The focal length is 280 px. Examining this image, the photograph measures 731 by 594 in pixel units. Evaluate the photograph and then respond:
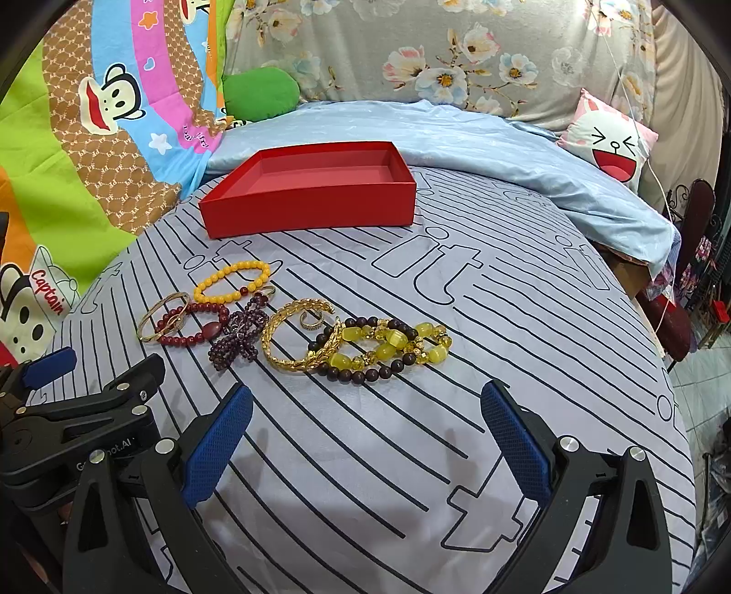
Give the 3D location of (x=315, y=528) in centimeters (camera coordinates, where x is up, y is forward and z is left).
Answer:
(-10.7, 10.5, 2.5)

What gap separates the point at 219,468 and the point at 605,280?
37.6cm

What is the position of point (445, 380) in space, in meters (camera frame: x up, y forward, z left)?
(-0.046, 0.169, -0.049)

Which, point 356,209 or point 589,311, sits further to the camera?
point 356,209

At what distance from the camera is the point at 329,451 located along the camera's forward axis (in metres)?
0.138

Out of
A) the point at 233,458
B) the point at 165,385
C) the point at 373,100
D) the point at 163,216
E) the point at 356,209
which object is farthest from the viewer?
the point at 373,100

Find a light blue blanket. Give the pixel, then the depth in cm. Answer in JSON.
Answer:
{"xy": [503, 151], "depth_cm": 52.7}

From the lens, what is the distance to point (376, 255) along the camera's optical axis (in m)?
0.261

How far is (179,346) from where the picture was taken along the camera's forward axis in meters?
0.187

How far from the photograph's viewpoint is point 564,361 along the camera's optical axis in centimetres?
17.2

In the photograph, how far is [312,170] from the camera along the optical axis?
0.452 metres

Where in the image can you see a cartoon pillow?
(612, 141)

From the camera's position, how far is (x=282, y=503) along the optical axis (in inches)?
4.49

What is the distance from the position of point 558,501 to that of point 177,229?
447 mm

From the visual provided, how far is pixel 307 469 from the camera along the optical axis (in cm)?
13.0

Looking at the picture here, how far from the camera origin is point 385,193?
0.888ft

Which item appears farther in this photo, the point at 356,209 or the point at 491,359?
the point at 356,209

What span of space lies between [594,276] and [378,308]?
254 millimetres

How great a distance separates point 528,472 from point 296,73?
4.597ft
